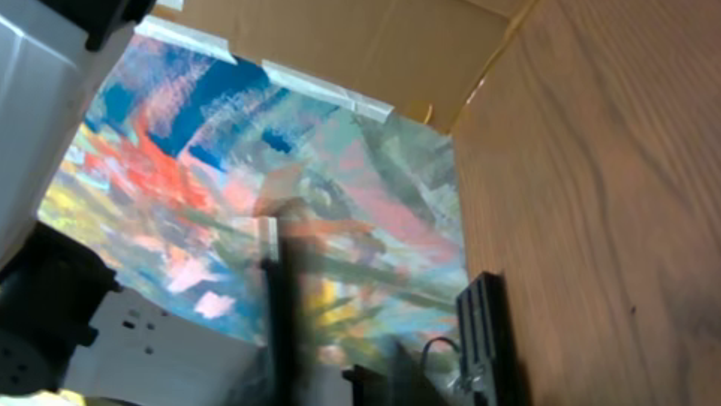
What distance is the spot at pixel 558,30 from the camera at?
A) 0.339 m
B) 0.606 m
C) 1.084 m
B
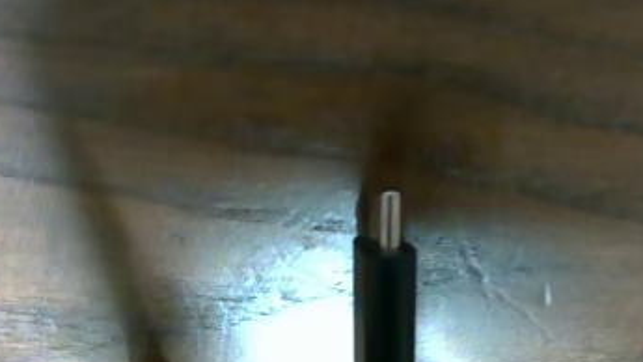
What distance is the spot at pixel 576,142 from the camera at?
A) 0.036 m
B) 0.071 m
B
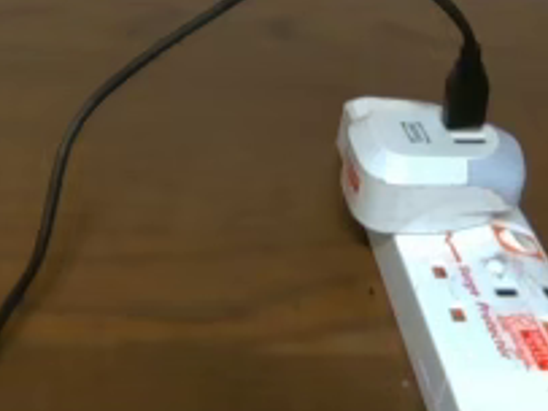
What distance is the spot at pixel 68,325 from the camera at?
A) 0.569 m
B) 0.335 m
B
